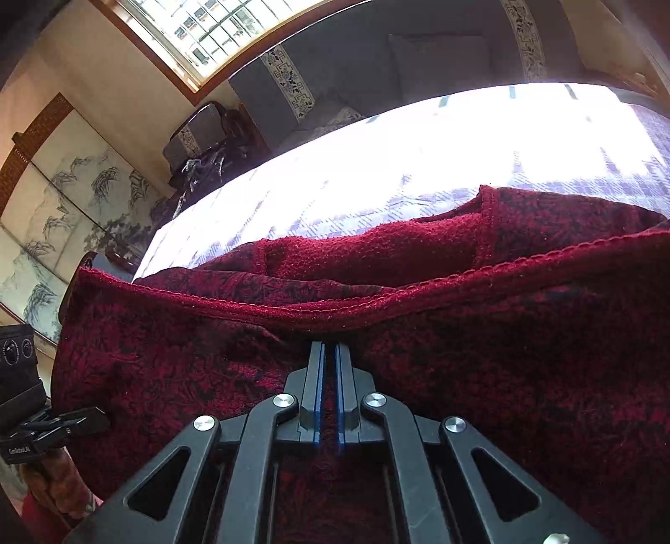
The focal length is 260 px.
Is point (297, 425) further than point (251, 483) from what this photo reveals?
Yes

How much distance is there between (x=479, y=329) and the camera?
0.08 meters

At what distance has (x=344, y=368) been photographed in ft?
0.29

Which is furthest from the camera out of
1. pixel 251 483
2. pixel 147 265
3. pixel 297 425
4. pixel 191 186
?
pixel 191 186

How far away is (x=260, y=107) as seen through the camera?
3.105 feet

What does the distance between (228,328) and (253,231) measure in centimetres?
16.4

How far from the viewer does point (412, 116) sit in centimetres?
24.5

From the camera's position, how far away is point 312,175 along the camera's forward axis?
0.27 metres

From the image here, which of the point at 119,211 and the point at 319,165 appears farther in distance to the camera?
the point at 119,211

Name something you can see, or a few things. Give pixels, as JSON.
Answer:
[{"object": "painted folding screen", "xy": [63, 201]}]

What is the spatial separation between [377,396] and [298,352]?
0.05 m

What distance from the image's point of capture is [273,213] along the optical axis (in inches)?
10.24

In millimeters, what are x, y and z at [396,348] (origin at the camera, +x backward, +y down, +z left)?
(-96, 25, -24)

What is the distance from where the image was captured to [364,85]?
0.77m

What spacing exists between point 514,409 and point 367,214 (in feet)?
0.52

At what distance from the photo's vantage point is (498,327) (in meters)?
0.08

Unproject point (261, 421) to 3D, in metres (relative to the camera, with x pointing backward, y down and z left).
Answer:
(-0.063, 0.039, 0.020)

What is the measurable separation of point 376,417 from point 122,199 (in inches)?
79.41
